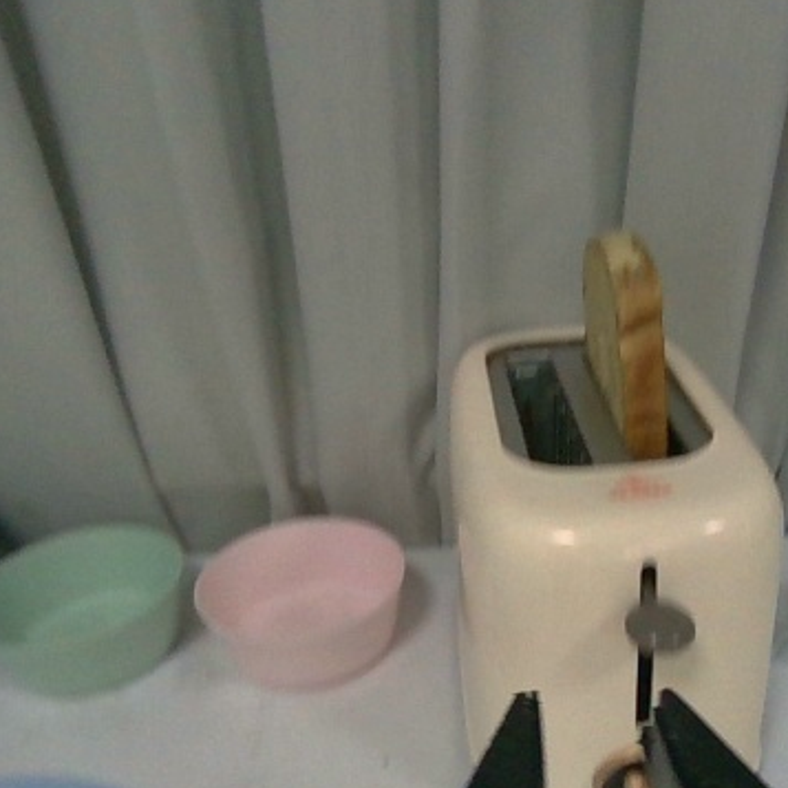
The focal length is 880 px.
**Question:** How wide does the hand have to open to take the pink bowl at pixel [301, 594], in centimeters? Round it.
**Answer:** approx. 11 centimeters

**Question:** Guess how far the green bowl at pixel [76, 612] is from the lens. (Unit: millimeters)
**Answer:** approx. 539 millimeters

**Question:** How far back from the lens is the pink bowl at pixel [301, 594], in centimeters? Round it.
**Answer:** approx. 55 centimeters

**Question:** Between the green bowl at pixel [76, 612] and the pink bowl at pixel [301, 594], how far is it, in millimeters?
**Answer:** approx. 138 millimeters

